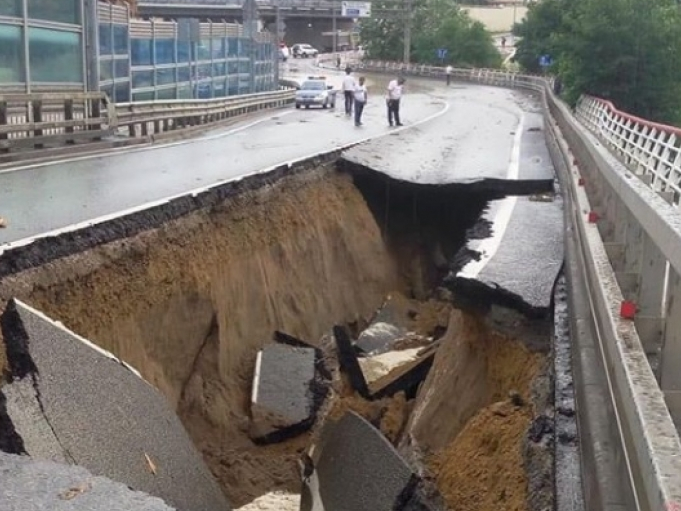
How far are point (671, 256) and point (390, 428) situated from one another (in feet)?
16.9

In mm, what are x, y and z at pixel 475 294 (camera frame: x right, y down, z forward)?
(1235, 357, 9083)

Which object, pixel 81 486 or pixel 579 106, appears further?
pixel 579 106

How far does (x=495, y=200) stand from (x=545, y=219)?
1.90 m

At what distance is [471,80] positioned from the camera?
255ft

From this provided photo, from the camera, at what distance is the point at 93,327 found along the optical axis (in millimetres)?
8413

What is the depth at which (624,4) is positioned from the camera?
3357 centimetres

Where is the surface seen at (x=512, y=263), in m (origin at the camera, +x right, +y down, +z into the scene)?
(1.75, 0.08, 10.11)

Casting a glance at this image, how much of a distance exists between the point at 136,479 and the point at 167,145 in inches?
649

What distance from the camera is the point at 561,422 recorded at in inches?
231

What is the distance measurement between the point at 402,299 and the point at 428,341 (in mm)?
2997

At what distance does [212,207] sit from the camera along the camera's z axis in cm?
1165

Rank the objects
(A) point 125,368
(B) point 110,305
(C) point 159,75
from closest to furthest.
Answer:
(A) point 125,368
(B) point 110,305
(C) point 159,75

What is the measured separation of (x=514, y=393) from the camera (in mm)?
7371

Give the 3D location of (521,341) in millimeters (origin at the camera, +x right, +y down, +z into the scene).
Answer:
(1532, 728, 8405)

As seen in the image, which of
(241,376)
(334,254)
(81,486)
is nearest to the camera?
(81,486)

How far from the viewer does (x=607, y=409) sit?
505cm

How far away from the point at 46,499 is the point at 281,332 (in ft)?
24.4

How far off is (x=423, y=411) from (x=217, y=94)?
28342mm

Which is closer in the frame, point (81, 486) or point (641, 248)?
point (81, 486)

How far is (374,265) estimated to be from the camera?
15987 millimetres

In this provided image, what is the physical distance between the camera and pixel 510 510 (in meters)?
5.88

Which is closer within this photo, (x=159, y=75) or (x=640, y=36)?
(x=159, y=75)
